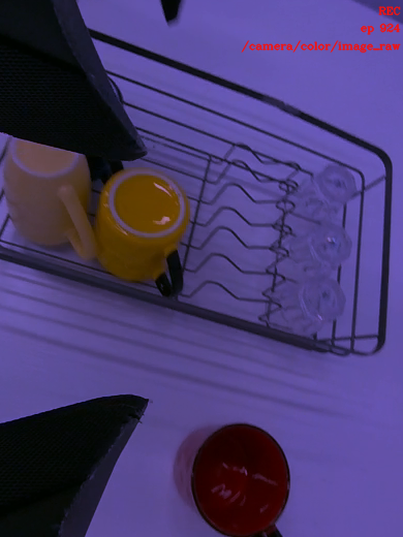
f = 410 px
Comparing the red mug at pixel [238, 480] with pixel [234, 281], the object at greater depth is pixel [234, 281].
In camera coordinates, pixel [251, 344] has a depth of 46.5 cm.
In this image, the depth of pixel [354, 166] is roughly 60.9 cm.
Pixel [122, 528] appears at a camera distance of 36.4 cm.
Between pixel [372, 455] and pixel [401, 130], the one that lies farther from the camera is pixel [401, 130].
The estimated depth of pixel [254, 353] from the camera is 46.2 cm.
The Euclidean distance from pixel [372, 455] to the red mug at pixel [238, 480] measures 17.5 cm.
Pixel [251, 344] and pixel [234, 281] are 7.7 cm apart.
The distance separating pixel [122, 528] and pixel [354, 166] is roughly 55.4 cm.
